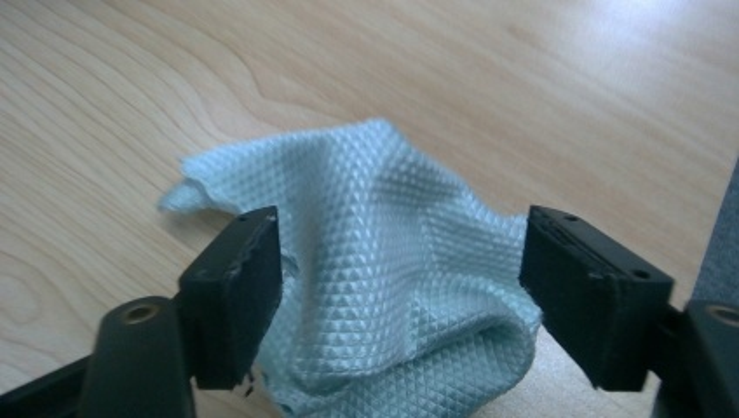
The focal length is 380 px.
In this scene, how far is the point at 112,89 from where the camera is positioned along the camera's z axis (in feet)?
0.558

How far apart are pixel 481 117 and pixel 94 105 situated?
173mm

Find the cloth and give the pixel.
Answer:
(384, 262)

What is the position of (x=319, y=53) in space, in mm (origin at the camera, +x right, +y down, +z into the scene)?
(-24, -75, 182)

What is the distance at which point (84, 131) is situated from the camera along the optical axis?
0.161 metres

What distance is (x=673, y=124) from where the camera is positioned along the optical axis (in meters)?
0.173

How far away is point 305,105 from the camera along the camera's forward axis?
0.557ft

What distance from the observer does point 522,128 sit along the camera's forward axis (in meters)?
0.169

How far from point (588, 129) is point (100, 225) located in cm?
20.9

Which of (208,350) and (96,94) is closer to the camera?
(208,350)

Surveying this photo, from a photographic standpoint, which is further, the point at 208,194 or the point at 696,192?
the point at 696,192

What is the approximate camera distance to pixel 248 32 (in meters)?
0.186

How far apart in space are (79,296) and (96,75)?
10.3 cm

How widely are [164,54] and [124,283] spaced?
10.9 centimetres

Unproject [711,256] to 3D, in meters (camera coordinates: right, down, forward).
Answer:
(0.143, 0.020, 0.157)

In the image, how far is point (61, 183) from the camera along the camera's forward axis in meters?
0.151

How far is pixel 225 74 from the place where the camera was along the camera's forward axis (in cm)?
17.5

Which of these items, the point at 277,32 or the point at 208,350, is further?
the point at 277,32
